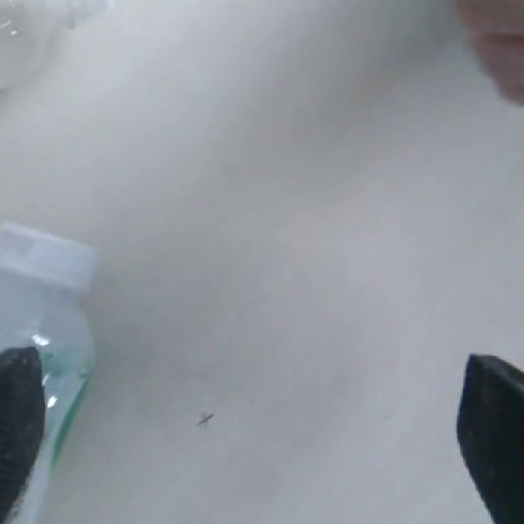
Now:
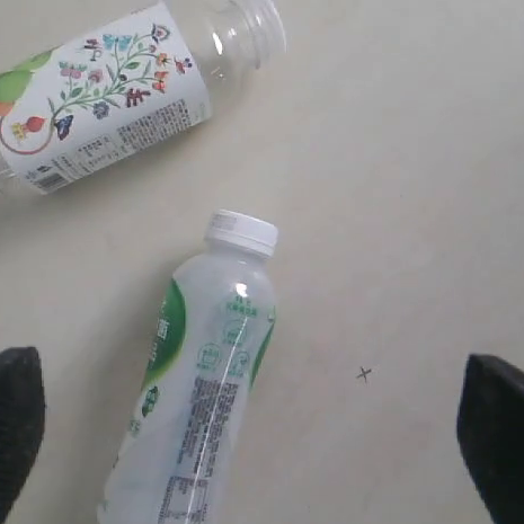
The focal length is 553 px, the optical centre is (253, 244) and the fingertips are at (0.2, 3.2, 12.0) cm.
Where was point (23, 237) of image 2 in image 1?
out of view
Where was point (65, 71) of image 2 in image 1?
out of view
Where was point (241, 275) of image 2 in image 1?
[39, 319]
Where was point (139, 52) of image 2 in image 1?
out of view
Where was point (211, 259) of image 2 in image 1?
out of view
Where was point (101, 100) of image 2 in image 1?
out of view
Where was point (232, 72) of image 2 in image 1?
[33, 30]
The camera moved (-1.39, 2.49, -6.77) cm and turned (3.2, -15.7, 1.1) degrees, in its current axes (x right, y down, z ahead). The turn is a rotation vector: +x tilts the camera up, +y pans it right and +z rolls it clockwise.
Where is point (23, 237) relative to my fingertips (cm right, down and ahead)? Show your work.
Same point in image 1: out of view, so can't triangulate
Estimated depth ≈ 34.2 cm
Right of the camera = (x - centre x) × depth / focal length = (23 - 253) × 34.2 / 553 = -14.2 cm
Down from the camera = (y - centre y) × depth / focal length = (237 - 244) × 34.2 / 553 = -0.4 cm
Offset = (right, down, depth) - fingertips = (-14.2, -0.4, 34.2) - (0.2, 3.2, 12.0) = (-14.4, -3.6, 22.2) cm
Between the fingers? no
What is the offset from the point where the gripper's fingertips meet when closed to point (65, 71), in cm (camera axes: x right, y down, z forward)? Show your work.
Same point in image 1: out of view, so can't triangulate
Estimated depth ≈ 28.5 cm
Right of the camera = (x - centre x) × depth / focal length = (65 - 253) × 28.5 / 553 = -9.7 cm
Down from the camera = (y - centre y) × depth / focal length = (71 - 244) × 28.5 / 553 = -8.9 cm
Offset = (right, down, depth) - fingertips = (-9.7, -8.9, 28.5) - (0.2, 3.2, 12.0) = (-9.9, -12.1, 16.5) cm
Between the fingers? no
